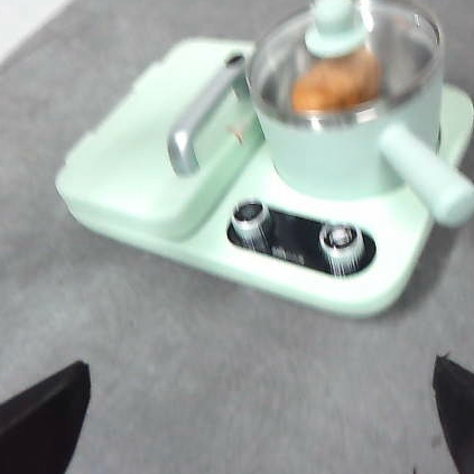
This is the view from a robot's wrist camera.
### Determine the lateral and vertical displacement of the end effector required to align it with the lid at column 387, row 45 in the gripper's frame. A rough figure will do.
Right: 10 centimeters, up: 8 centimeters

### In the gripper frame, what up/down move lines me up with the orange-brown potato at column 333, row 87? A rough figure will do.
Up: 5 centimeters

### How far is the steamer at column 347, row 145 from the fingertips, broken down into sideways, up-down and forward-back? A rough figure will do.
Right: 7 centimeters, up: 1 centimeter, forward: 28 centimeters

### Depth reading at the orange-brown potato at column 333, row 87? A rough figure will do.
40 centimeters

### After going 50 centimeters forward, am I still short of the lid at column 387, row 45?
No

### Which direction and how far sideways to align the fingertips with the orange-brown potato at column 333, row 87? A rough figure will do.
Right: 6 centimeters

